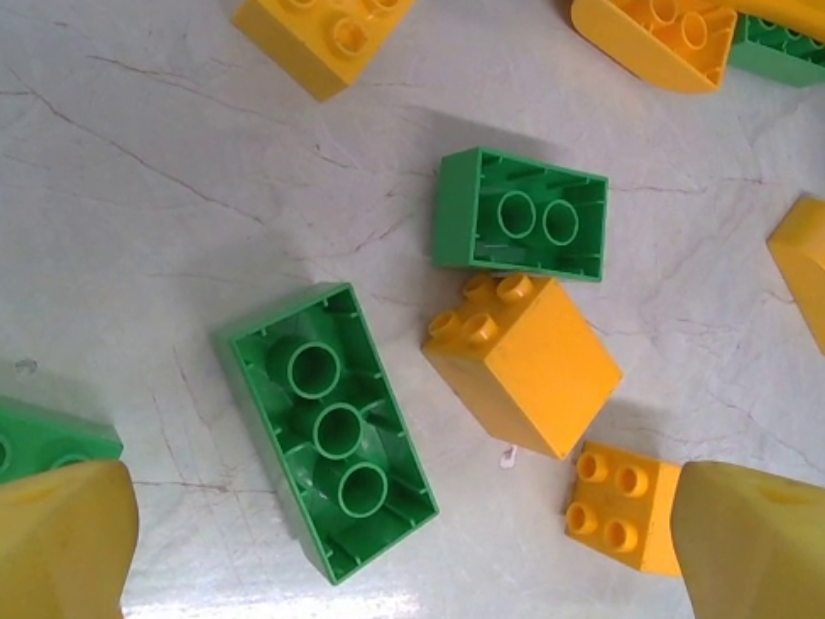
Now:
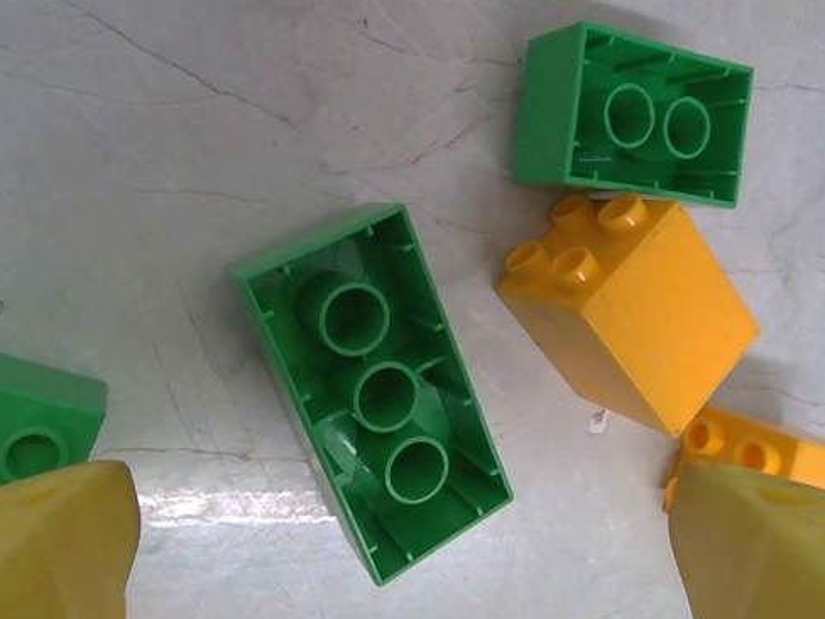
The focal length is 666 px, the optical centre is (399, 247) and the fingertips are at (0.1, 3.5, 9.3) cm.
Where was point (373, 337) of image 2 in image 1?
[328, 384]
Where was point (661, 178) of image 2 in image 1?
[545, 260]
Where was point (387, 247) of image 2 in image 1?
[337, 316]
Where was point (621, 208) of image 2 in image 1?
[512, 283]
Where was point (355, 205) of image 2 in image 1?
[311, 284]
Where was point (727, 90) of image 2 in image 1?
[590, 194]
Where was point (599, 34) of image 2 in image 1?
[491, 155]
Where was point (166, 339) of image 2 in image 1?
[163, 392]
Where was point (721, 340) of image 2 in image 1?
[593, 384]
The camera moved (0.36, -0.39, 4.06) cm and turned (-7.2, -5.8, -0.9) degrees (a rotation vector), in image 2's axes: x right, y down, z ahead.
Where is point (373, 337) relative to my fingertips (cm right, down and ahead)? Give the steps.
In image 1: (328, 384)
Lens distortion: small
Without the rotation = (328, 384) rotated by (7.2, 5.8, 0.9) degrees = (395, 297)
Disparity in y = 297 - 337 = -40 px
Pixels from centre = 297 - 247 = 50 px
Depth = (focal length * move down - pixels from centre * move ahead) / disparity = (666 * (-0.39) - 50 * 4.06) / (-40) = (-259.74 - 203) / (-40) = -462.74 / (-40) = 11.6 cm
Right of the camera = (x - centre x) * depth / focal length = (373 - 399) * 11.6 / 666 = -0.5 cm
Down from the camera = (y - centre y) * depth / focal length = (337 - 247) * 11.6 / 666 = 1.6 cm
Offset = (right, down, depth) - fingertips = (-0.5, 1.6, 11.6) - (0.1, 3.5, 9.3) = (-0.6, -1.9, 2.3) cm
Would the fingertips close on that exact spot? no
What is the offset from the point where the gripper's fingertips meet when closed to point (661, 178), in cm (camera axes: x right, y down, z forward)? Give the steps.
In image 1: (545, 260)
Lens distortion: small
Without the rotation = (545, 260) rotated by (7.2, 5.8, 0.9) degrees = (619, 178)
Disparity in x = 619 - 661 = -42 px
Pixels from centre = 619 - 399 = 220 px
Depth = (focal length * move right - pixels from centre * move ahead) / disparity = (666 * 0.36 - 220 * 4.06) / (-42) = (239.76 - 893.2) / (-42) = -653.44 / (-42) = 15.6 cm
Right of the camera = (x - centre x) * depth / focal length = (661 - 399) * 15.6 / 666 = 6.1 cm
Down from the camera = (y - centre y) * depth / focal length = (178 - 247) * 15.6 / 666 = -1.6 cm
Offset = (right, down, depth) - fingertips = (6.1, -1.6, 15.6) - (0.1, 3.5, 9.3) = (6.0, -5.1, 6.3) cm
Would the fingertips close on that exact spot? no
